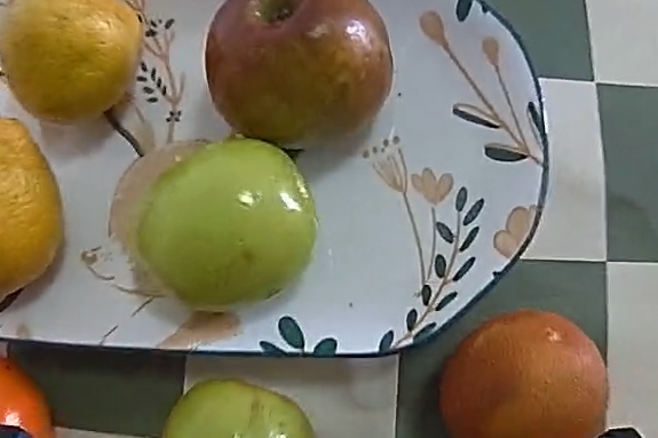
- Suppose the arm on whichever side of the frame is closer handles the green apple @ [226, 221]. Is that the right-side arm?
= no
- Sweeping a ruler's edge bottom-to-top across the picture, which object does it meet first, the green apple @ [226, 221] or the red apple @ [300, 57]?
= the green apple
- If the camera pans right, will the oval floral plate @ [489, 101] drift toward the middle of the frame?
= yes
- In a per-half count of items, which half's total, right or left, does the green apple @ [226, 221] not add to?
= right
